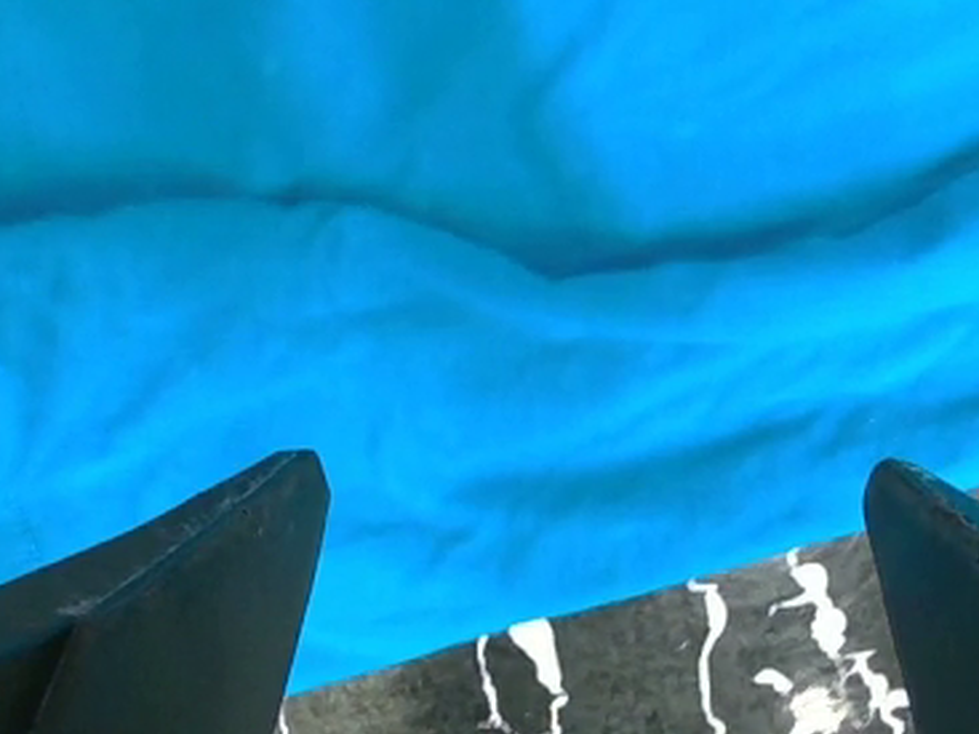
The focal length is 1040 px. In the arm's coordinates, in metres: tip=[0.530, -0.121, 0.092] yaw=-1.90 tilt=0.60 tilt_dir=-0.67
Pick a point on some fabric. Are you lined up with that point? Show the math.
Fabric: pixel (612, 124)
Going straight down, the gripper lands at: (520, 340)
Gap right in the picture ≈ 0.019 m
Gap up in the picture ≈ 0.044 m
Picture right, in the arm's axes = (cos(yaw), sin(yaw)) = (cos(-1.90), sin(-1.90)) = (-0.323, -0.946)
Picture up, in the arm's axes = (-sin(yaw), cos(yaw)) = (0.946, -0.323)
Move = gap right × picture right + gap up × picture up = 0.019 × (-0.323, -0.946) + 0.044 × (0.946, -0.323) = (0.035, -0.032) m
New position = tip + move = (0.530, -0.121) + (0.035, -0.032) = (0.565, -0.153) m
Length of the move = √(0.035² + (-0.032)²) = 0.047 m
Lined up (within 0.02 m)? 0.047 ≥ 0.02, so no
